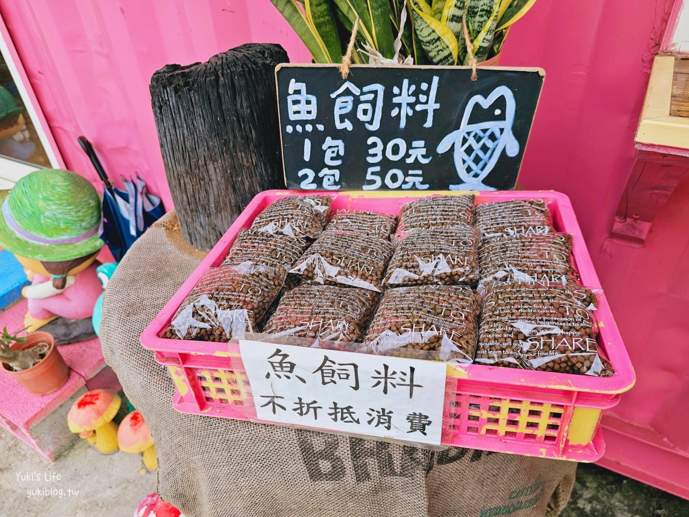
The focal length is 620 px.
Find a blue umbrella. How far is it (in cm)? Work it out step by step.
Location: (123, 208)
Opposite edges: (83, 137), (135, 238)
Apparent size = √((135 - 83)² + (238 - 137)²) = 114 px
Actual size ≈ 24.5 cm
Distance from the camera = focal length × actual size / apparent size = 620 × 24.5 / 114 = 133.2 cm
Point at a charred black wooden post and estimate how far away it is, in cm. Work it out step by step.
Location: (219, 136)
Opposite edges: (202, 248), (231, 49)
Apparent size = √((231 - 202)² + (248 - 49)²) = 201 px
Actual size ≈ 30.0 cm
Distance from the camera = focal length × actual size / apparent size = 620 × 30.0 / 201 = 92.5 cm
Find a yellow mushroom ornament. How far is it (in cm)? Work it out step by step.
Location: (96, 418)
Opposite edges: (91, 391), (103, 453)
Apparent size = √((103 - 91)² + (453 - 391)²) = 63 px
Actual size ≈ 12.5 cm
Distance from the camera = focal length × actual size / apparent size = 620 × 12.5 / 63 = 123.0 cm
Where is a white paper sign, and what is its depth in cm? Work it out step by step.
Location: (346, 392)
Opposite edges: (247, 375), (441, 406)
Apparent size = √((441 - 247)² + (406 - 375)²) = 196 px
Actual size ≈ 20.9 cm
Distance from the camera = focal length × actual size / apparent size = 620 × 20.9 / 196 = 66.1 cm
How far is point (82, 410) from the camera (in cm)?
120.0
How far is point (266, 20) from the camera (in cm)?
107.5
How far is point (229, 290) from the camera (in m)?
0.719
